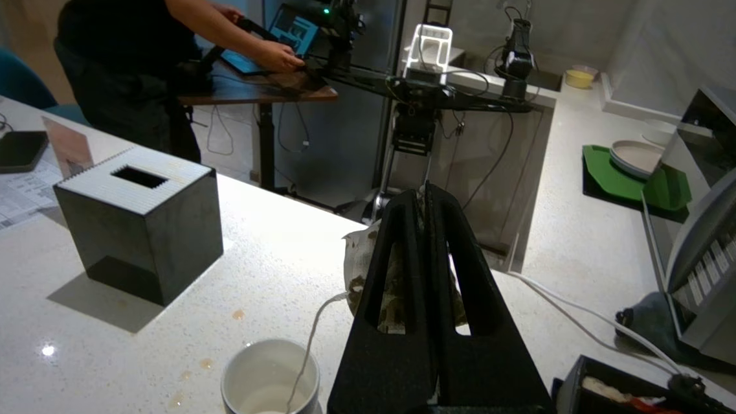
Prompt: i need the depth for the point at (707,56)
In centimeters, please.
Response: 141.6 cm

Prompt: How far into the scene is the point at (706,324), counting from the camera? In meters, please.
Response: 0.530 m

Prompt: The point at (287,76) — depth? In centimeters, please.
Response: 151.8 cm

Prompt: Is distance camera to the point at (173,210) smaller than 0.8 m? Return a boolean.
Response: true

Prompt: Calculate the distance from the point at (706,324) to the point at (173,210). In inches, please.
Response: 28.4 in

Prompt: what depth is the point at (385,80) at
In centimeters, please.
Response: 149.7 cm

